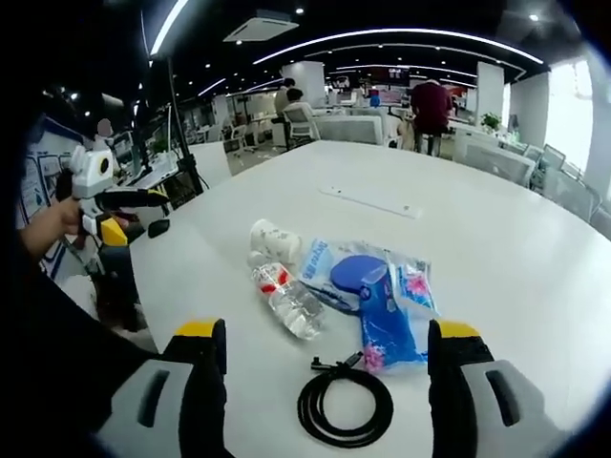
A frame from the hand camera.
**Question:** At what distance from the camera does pixel (158, 194) appear?
(a) 0.49m
(b) 0.28m
(c) 0.87m
**Answer:** b

**Question:** Give me the range from the camera to pixel (455, 233).
(a) 0.75m
(b) 0.41m
**Answer:** b

**Question:** How far back from the lens is pixel (383, 76)?
(a) 7.02m
(b) 2.35m
(c) 4.06m
**Answer:** b

**Question:** Which is the more faraway one, pixel (281, 139) or pixel (464, 214)?
(a) pixel (281, 139)
(b) pixel (464, 214)
**Answer:** a

**Question:** Camera-to-pixel (297, 145) range?
(a) 1.57m
(b) 4.37m
(c) 2.21m
(d) 3.11m
**Answer:** d

**Question:** Tell me the distance from the viewpoint to pixel (253, 130).
(a) 4.21m
(b) 7.11m
**Answer:** a

**Question:** Now find how far pixel (297, 145) is from pixel (281, 139).
(a) 0.90m
(b) 0.63m
**Answer:** a

